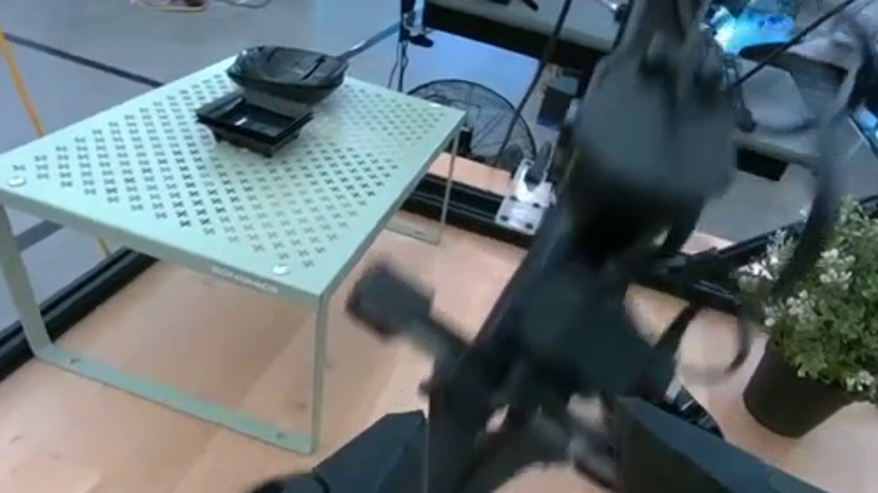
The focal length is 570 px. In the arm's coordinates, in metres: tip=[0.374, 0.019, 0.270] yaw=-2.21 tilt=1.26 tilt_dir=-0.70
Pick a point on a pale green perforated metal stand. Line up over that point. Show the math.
Pale green perforated metal stand: at (215, 192)
Going straight down, the gripper lands: below the picture
Error right in the picture ≈ -0.152 m
Error up in the picture ≈ 0.262 m
Picture right, in the arm's axes = (cos(yaw), sin(yaw)) = (cos(-2.21), sin(-2.21)) = (-0.597, -0.803)
Picture up, in the arm's axes = (-sin(yaw), cos(yaw)) = (0.803, -0.597)
Move = error right * picture right + error up * picture up = -0.152 * (-0.597, -0.803) + 0.262 * (0.803, -0.597) = (0.301, -0.034) m
New position = tip + move = (0.374, 0.019) + (0.301, -0.034) = (0.675, -0.015) m
Distance to move = sqrt(0.301^2 + (-0.034)^2) = 0.303 m
Lined up before moving (within 0.02 m)? 0.303 >= 0.02, so no
